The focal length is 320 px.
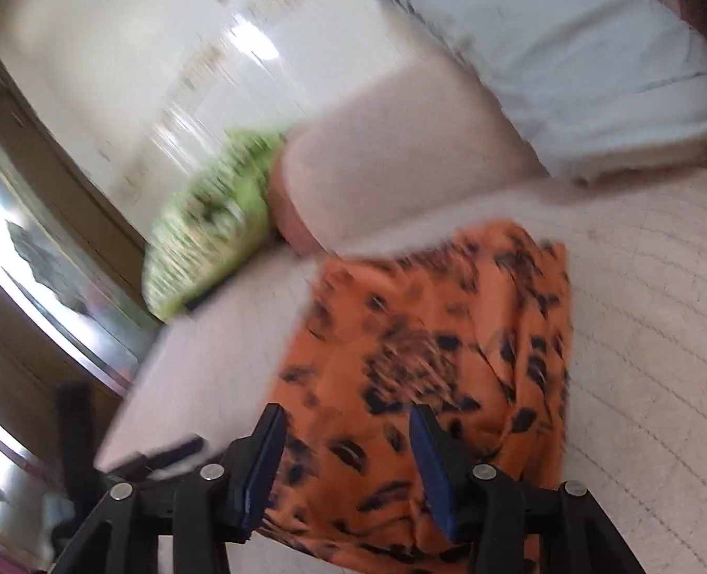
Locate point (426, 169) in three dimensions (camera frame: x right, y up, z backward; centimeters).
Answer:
(10.7, 17.4, -44.1)

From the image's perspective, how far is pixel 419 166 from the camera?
444 mm

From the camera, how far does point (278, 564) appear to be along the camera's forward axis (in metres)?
0.178

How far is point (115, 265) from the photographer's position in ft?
3.544

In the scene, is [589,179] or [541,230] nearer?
[589,179]

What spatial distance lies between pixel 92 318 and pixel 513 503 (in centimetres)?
140.1

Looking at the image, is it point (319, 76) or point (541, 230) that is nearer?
point (541, 230)

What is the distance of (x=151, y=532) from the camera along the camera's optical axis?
0.052 m

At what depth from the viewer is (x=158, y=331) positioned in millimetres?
1172

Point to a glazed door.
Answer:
[27, 271]

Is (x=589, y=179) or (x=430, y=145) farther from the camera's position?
(x=430, y=145)

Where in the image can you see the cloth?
(433,375)

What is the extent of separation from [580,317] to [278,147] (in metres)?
0.687

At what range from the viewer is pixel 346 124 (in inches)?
19.05

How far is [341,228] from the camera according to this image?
21.83 inches

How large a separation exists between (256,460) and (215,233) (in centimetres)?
53.1

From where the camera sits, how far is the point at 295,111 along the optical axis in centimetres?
75.3

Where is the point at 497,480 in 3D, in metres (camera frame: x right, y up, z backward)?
(0.038, -0.049, -0.066)

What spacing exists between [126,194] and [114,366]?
2.519 ft
